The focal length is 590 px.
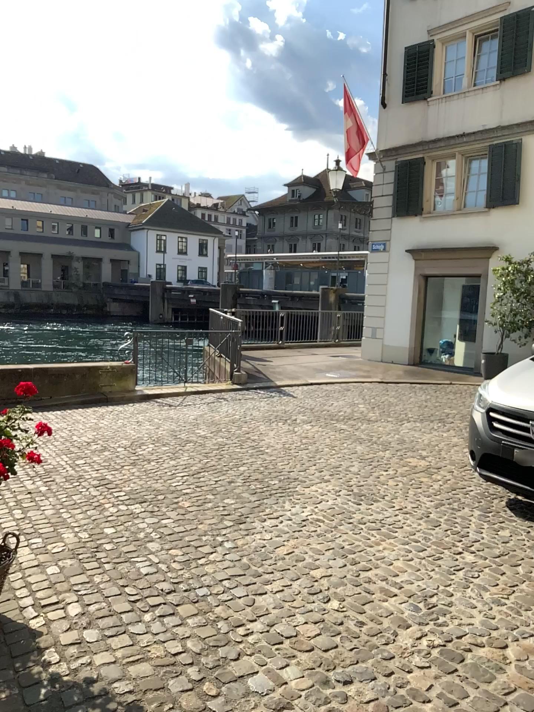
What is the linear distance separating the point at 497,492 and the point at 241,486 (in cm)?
201

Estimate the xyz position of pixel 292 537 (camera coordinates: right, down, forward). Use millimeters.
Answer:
(151, 1155, 3754)

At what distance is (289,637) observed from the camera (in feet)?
8.59

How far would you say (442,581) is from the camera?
3174mm

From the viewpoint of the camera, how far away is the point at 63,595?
297 cm

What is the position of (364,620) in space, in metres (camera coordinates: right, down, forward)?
(0.45, 1.24, 2.76)

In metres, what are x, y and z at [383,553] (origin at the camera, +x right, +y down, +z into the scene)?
(0.68, 1.18, 3.51)

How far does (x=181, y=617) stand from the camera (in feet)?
9.07

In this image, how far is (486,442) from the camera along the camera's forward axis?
4566mm

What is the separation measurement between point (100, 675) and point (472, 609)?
175cm

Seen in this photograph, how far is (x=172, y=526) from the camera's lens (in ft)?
13.0

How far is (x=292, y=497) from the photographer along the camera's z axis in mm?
4480

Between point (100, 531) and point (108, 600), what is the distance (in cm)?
100

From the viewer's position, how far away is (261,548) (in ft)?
11.7

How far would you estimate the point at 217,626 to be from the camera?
270cm
